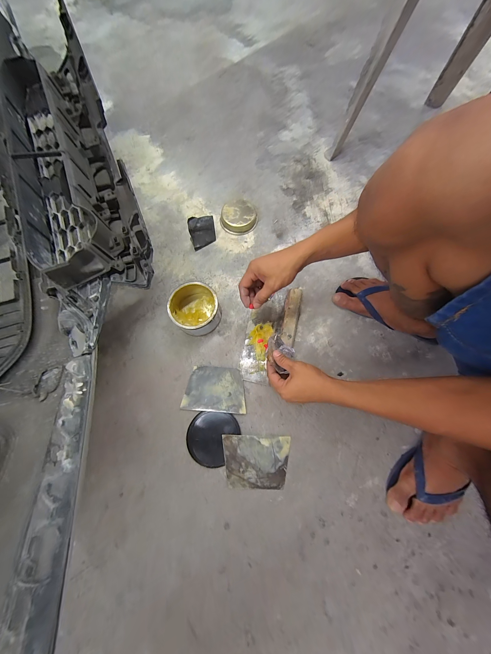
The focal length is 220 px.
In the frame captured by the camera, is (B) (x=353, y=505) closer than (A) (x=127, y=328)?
Yes

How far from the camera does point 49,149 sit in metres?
0.60

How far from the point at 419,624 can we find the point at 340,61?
1.64 metres

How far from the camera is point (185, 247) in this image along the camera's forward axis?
0.61 metres

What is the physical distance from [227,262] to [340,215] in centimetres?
36.4

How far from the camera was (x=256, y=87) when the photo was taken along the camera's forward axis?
812 mm

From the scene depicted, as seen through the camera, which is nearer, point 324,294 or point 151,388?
point 151,388

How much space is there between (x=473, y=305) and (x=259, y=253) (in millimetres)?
472

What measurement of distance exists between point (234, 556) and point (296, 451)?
8.50 inches

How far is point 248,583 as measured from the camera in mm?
394

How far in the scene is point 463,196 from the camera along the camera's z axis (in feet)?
0.48

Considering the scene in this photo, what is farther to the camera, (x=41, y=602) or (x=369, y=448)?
(x=369, y=448)

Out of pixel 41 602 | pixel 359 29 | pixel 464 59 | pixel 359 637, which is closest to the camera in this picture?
pixel 41 602

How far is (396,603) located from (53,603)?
58.1cm

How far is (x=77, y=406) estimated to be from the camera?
28.0 cm

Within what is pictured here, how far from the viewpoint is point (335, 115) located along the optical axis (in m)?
0.76

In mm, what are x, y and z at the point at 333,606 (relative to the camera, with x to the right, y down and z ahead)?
(161, 512, 397)

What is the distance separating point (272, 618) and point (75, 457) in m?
0.48

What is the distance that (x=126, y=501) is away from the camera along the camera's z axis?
44.1cm

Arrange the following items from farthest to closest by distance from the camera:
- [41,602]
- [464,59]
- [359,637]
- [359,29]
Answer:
1. [359,29]
2. [464,59]
3. [359,637]
4. [41,602]

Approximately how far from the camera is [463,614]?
396 mm

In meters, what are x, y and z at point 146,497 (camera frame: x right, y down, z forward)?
(-0.198, 0.343, 0.437)

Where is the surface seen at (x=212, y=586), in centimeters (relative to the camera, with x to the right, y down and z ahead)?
(-6.1, 47.8, 40.0)
